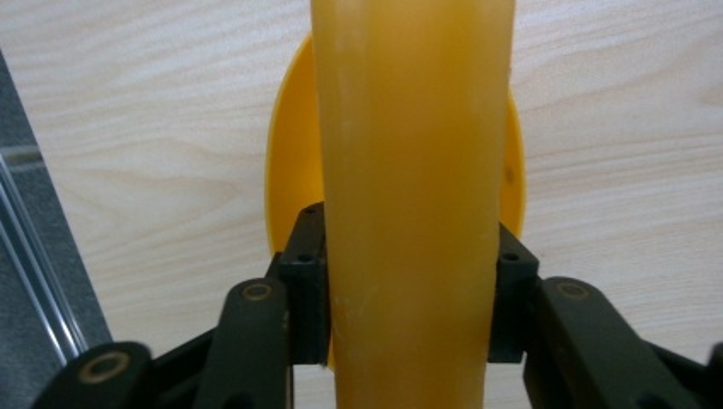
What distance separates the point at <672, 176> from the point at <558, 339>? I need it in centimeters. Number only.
15.6
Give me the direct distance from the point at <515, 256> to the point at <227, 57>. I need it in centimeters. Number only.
13.5
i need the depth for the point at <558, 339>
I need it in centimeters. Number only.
6.1
